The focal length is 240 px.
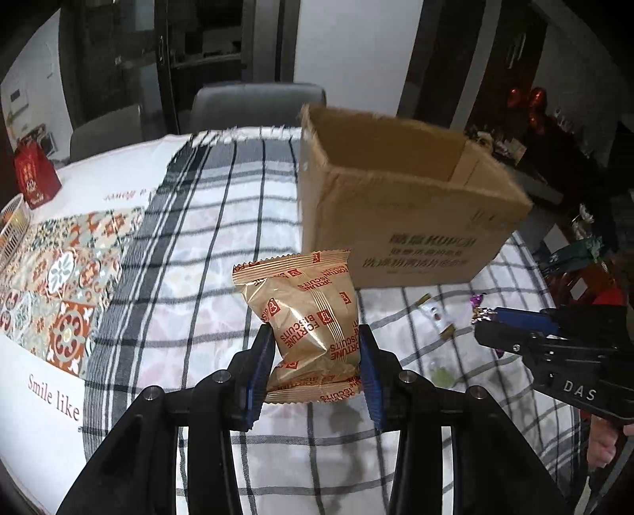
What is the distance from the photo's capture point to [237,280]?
118 mm

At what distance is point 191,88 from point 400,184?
3527mm

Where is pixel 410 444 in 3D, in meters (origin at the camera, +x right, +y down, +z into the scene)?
(0.026, 0.047, 0.049)

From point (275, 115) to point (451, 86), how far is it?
2.687 m

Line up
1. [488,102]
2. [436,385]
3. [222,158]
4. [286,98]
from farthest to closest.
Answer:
[488,102], [286,98], [222,158], [436,385]

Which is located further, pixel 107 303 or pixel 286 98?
pixel 286 98

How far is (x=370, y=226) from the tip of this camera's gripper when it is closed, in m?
0.098

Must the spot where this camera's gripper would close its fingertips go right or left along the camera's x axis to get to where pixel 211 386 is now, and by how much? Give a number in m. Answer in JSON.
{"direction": "left", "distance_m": 0.035}

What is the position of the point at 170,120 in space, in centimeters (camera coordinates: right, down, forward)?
(-90.8, -94.0, 112.7)

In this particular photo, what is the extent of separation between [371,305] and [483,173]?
23.0 cm

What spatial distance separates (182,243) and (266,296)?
0.793ft

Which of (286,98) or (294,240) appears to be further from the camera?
(286,98)

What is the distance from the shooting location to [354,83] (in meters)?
1.000

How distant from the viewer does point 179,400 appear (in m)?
0.067

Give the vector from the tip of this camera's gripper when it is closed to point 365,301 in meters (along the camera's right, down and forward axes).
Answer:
(0.057, 0.001, 0.136)

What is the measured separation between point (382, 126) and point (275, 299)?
25.1cm

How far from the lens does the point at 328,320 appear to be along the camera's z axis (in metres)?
0.108

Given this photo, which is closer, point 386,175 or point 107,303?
point 386,175

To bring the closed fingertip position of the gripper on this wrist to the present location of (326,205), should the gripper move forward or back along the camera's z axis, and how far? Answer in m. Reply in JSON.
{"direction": "forward", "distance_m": 0.035}

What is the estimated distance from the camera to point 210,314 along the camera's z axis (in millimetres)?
240

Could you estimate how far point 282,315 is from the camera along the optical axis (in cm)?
10.6

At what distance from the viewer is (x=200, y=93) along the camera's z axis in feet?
1.572

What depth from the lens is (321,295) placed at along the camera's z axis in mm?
116

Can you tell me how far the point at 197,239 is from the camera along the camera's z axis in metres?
0.298

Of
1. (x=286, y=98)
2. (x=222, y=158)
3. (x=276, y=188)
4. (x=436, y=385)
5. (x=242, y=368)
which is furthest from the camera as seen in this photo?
(x=286, y=98)

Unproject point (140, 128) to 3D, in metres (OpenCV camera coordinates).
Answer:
(-0.495, -0.403, 0.474)

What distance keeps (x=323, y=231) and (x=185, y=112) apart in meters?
3.530
